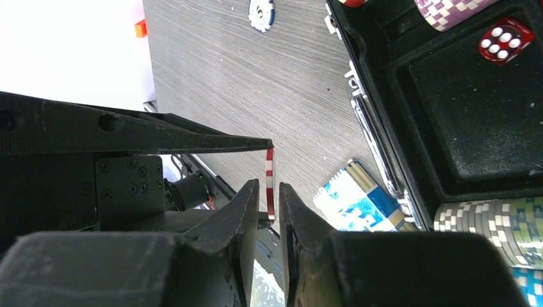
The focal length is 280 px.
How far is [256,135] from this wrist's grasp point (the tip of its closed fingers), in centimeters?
23.6

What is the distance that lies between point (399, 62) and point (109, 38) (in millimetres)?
615

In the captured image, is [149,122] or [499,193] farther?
[499,193]

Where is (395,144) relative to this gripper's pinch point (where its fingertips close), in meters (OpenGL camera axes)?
(0.086, 0.023, -0.037)

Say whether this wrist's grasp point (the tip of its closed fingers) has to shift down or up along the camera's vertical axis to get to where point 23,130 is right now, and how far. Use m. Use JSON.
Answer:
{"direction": "up", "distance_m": 0.026}

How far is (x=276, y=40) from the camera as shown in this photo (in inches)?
11.58

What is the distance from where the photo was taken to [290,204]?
10.4cm

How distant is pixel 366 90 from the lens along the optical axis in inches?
7.72

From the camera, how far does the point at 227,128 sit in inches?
17.17

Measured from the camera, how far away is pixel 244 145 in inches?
5.84

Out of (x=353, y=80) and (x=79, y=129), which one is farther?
(x=353, y=80)

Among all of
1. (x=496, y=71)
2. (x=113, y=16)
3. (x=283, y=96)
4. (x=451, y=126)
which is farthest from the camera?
(x=113, y=16)

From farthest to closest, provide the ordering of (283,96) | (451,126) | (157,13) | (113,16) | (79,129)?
1. (113,16)
2. (157,13)
3. (283,96)
4. (451,126)
5. (79,129)

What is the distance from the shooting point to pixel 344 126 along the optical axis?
10.46 inches

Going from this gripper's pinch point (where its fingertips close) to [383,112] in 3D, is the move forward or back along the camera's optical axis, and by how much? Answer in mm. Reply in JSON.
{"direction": "forward", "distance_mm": 35}

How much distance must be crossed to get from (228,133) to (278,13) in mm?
204

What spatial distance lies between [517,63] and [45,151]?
0.233 meters

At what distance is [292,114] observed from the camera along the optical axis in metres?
0.313

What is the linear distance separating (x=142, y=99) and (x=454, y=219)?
72.1 cm

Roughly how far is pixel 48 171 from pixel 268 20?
0.797ft

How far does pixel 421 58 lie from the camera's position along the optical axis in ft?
0.604

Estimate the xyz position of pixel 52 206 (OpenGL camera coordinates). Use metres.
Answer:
(-0.098, -0.023, -0.121)

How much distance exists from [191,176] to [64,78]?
338mm

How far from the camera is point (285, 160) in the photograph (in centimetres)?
35.0

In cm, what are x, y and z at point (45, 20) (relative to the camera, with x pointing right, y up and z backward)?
(-41.3, 24.4, -49.9)

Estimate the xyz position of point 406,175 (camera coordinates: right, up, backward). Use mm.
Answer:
(91, -15, -188)

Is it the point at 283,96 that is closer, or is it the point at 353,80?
the point at 353,80
